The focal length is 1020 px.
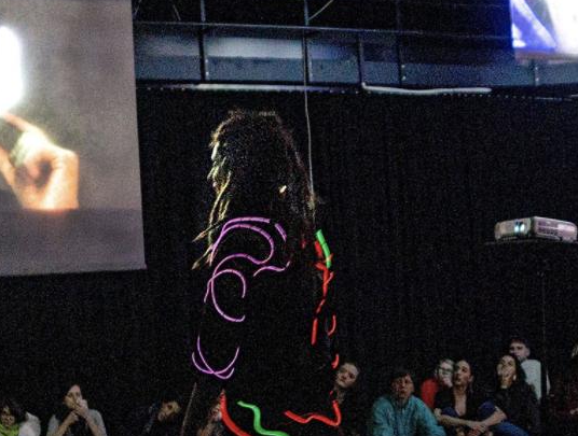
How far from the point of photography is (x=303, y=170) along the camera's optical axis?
8.56 ft

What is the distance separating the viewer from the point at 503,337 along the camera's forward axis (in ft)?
28.5

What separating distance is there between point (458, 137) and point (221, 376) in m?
6.67

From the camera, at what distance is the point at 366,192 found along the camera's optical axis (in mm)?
8376

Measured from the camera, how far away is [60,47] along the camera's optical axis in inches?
203

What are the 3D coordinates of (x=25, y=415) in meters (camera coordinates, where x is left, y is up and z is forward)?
(1.84, -1.38, 7.14)

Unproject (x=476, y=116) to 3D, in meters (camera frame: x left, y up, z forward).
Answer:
(-1.62, 0.87, 8.77)

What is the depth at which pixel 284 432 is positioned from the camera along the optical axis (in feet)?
7.63

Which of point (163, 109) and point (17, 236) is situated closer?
point (17, 236)

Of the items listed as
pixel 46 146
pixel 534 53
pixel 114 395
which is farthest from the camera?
pixel 114 395

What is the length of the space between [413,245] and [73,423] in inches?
122

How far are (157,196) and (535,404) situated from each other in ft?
10.8

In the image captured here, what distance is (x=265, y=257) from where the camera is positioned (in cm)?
237

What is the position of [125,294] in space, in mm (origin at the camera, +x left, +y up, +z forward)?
(1232, -579, 7705)

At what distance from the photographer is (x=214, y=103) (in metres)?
7.93

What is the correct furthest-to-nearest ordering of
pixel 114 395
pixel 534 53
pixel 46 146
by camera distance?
pixel 114 395, pixel 534 53, pixel 46 146

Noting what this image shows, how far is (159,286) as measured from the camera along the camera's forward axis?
7.75m

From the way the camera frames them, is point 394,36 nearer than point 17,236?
No

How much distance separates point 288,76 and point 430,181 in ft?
5.02

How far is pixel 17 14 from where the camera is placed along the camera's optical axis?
5087mm

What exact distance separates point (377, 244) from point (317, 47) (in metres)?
1.71

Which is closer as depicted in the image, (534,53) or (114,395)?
(534,53)

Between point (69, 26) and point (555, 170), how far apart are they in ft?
17.1
